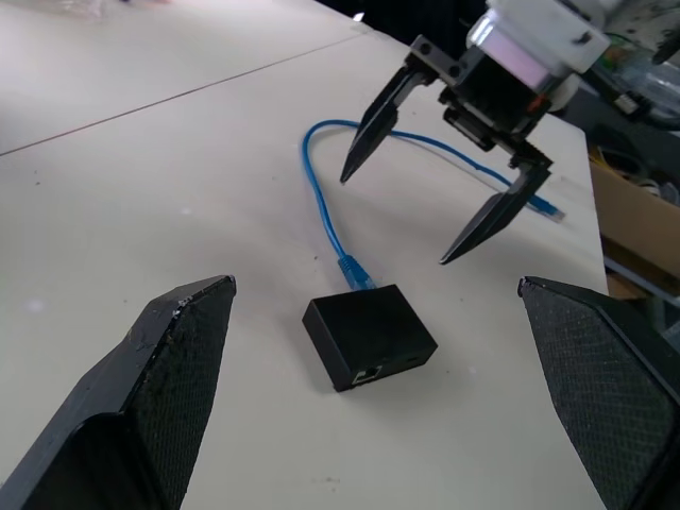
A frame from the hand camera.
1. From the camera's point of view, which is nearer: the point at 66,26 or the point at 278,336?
the point at 278,336
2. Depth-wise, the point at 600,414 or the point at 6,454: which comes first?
the point at 600,414
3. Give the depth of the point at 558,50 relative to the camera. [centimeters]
roughly 17.3 centimeters
